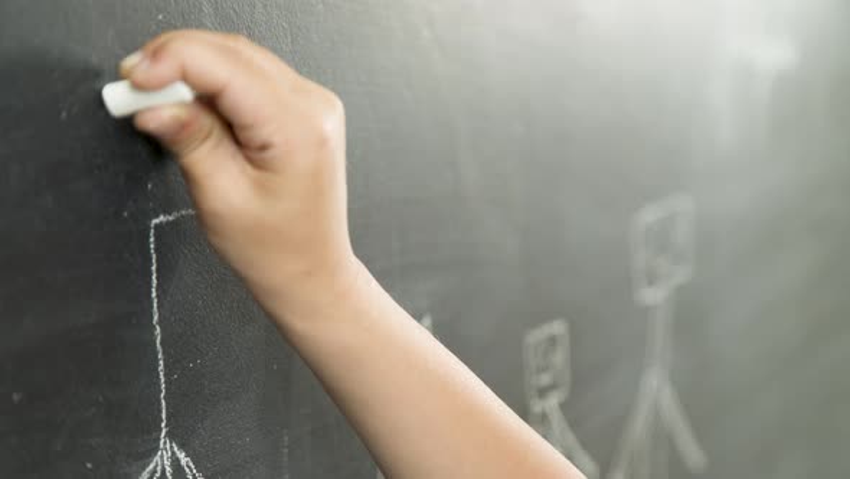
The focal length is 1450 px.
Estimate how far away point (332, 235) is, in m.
0.669
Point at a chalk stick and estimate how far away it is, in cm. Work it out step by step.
Pixel: (141, 98)
Edge pixels: (104, 100), (193, 93)
Apparent span = √((193 - 104)² + (100 - 93)²) = 89 px
Real span ≈ 4.0 cm
Depth = focal length × real span / apparent span = 1450 × 4.0 / 89 = 65.2 cm
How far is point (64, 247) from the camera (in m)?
0.677
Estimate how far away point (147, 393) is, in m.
0.724
